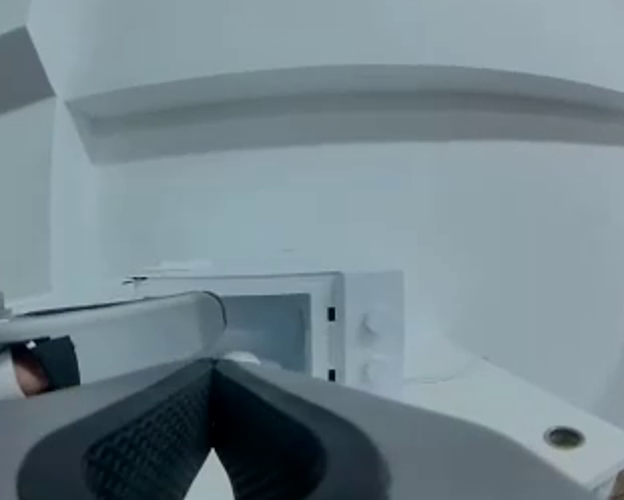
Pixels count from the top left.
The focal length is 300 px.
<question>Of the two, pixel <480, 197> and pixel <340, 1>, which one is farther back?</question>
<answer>Pixel <480, 197></answer>
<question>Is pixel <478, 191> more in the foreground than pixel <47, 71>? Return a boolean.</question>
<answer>False</answer>
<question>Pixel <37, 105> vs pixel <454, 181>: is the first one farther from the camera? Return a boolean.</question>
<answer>False</answer>
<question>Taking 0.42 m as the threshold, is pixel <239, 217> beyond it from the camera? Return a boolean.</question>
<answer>True</answer>
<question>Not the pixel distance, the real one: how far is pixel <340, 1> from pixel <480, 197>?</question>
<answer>Around 0.687 m</answer>
